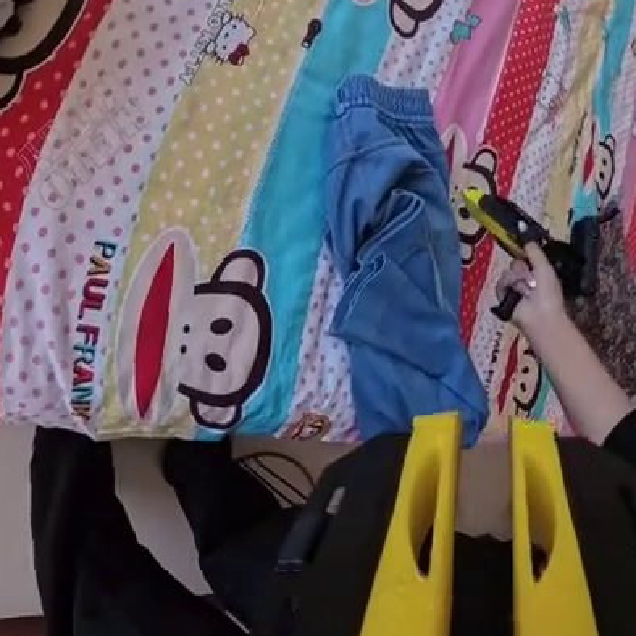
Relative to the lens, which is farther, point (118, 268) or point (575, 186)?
point (575, 186)

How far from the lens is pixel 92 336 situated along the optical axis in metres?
0.47

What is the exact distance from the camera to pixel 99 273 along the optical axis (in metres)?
0.47

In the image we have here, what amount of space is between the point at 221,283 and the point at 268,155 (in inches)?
6.32

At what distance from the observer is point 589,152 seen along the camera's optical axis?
0.95m

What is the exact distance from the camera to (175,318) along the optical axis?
519 mm

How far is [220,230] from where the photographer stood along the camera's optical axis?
1.777ft

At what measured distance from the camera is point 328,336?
635 millimetres

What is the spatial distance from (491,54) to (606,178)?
0.52 m

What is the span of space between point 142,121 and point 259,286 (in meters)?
0.23

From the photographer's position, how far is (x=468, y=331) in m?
0.80

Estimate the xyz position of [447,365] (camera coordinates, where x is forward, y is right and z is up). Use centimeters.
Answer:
(69.6, 20.2, -7.2)

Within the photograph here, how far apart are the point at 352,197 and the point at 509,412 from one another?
0.59m

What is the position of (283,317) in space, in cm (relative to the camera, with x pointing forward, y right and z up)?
(59.2, -4.4, 0.2)

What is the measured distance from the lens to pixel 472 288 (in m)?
0.79

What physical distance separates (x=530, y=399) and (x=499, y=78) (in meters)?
0.69

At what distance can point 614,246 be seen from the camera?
1.03 metres

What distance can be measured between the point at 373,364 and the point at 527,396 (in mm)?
497

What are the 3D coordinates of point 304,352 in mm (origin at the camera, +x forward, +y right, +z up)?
(614, -18, -45)
